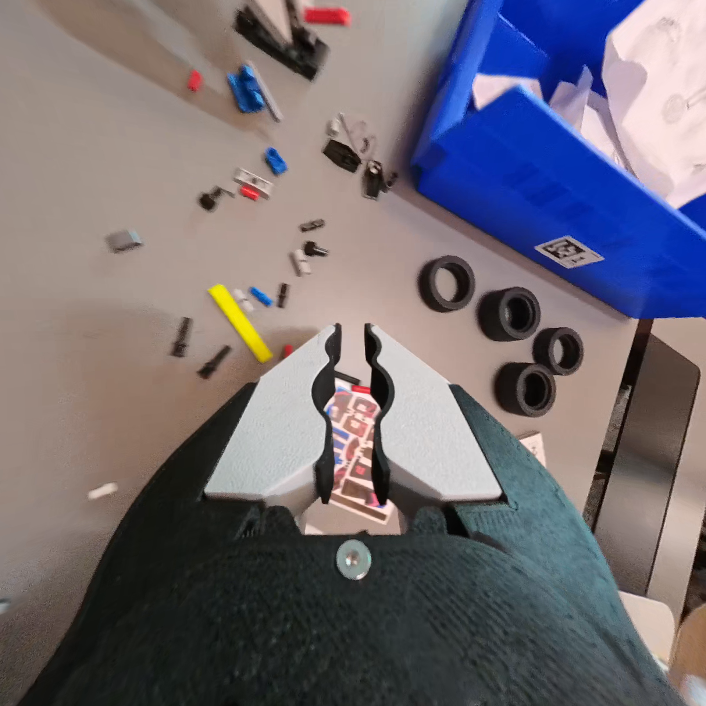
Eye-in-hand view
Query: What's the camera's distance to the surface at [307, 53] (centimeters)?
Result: Depth: 20.6 centimeters.
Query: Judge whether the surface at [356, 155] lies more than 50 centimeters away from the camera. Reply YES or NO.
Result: NO.
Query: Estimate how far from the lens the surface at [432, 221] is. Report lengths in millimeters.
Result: The surface at [432, 221] sits about 237 millimeters away.
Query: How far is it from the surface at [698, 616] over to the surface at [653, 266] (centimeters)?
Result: It's about 22.4 centimeters.
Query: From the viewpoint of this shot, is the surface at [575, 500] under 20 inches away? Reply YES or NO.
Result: YES.
